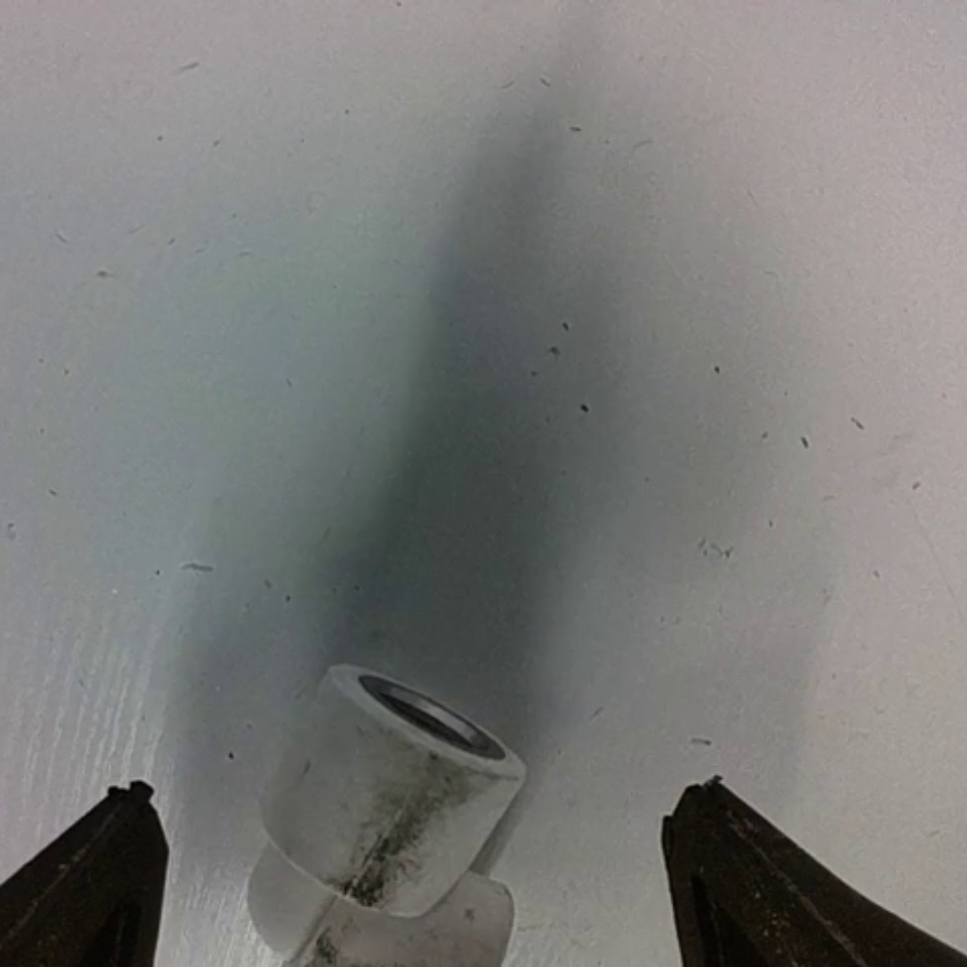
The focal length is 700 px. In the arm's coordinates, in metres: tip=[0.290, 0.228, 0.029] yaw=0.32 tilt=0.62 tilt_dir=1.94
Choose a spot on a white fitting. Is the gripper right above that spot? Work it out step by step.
White fitting: pixel (385, 796)
Going straight down, the gripper lands at: (429, 826)
Offset right in the image ≈ -0.007 m
Offset up in the image ≈ 0.005 m
Image right, in the arm's axes = (cos(yaw), sin(yaw)) = (cos(0.32), sin(0.32)) = (0.949, 0.315)
Image up, in the arm's axes = (-sin(yaw), cos(yaw)) = (-0.315, 0.949)
Move = offset right × image right + offset up × image up = -0.007 × (0.949, 0.315) + 0.005 × (-0.315, 0.949) = (-0.008, 0.003) m
Goal = tip + move = (0.290, 0.228) + (-0.008, 0.003) = (0.282, 0.231) m
Length of the move = √((-0.008)² + 0.003²) = 0.009 m
Lined up (within 0.02 m)? 0.009 < 0.02, so yes
